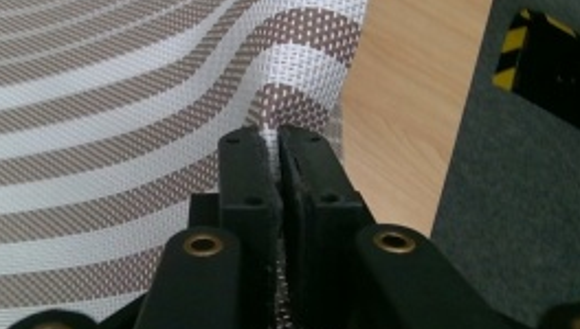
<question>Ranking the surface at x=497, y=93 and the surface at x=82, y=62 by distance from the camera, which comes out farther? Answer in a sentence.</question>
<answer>For the surface at x=497, y=93 versus the surface at x=82, y=62, the deeper object is the surface at x=497, y=93.</answer>
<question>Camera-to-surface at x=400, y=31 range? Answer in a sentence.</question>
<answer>In camera coordinates, the surface at x=400, y=31 has a depth of 32.3 cm.</answer>
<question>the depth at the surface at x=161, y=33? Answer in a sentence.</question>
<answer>From the viewpoint of this photo, the surface at x=161, y=33 is 22.2 cm away.</answer>
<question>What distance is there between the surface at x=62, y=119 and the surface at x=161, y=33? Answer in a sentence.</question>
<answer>The surface at x=62, y=119 and the surface at x=161, y=33 are 6.2 cm apart.</answer>
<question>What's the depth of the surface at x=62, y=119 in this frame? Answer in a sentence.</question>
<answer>Relative to the camera, the surface at x=62, y=119 sits at a depth of 20.9 cm.</answer>
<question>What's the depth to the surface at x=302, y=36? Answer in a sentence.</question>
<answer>The surface at x=302, y=36 sits 13.4 cm from the camera.</answer>
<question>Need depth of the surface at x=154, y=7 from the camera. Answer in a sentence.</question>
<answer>From the viewpoint of this photo, the surface at x=154, y=7 is 22.7 cm away.</answer>
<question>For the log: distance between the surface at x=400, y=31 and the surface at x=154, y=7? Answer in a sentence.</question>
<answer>The Euclidean distance from the surface at x=400, y=31 to the surface at x=154, y=7 measures 17.0 cm.</answer>
